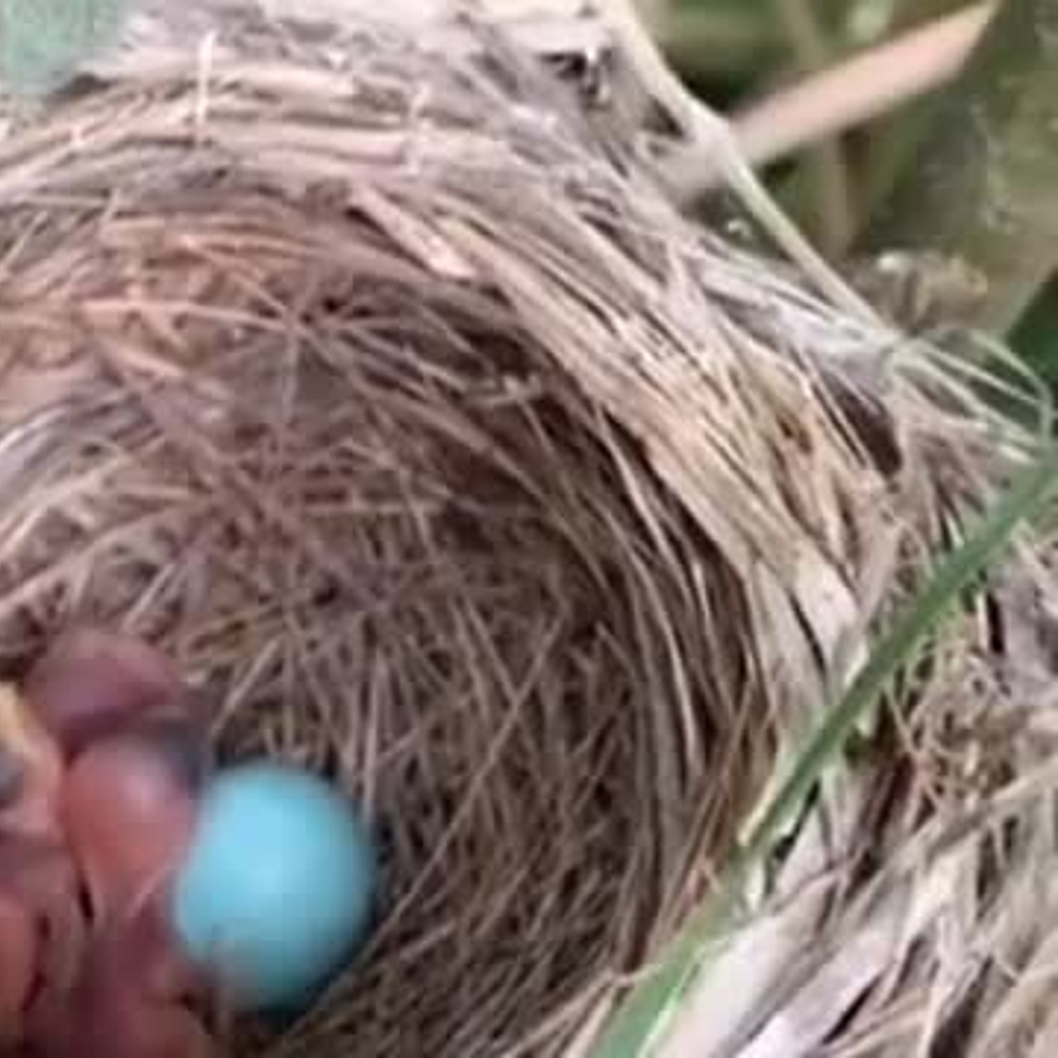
From where the picture was taken, the spot at (680, 16) is about 18.7 inches away.
As the crow flies, the spot at (69, 248) to the blue egg at (274, 886) is 2.0 inches.
The distance between the camera and the blue egg comes out to 18.5 inches.
